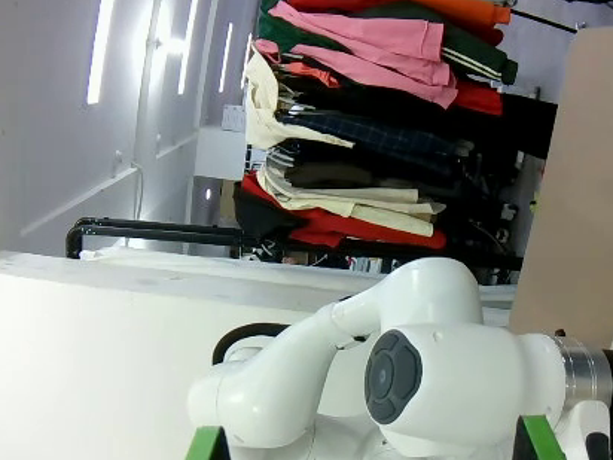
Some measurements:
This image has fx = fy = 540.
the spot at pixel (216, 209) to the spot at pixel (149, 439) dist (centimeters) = 419
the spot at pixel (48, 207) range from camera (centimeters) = 270
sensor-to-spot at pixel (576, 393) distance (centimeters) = 36
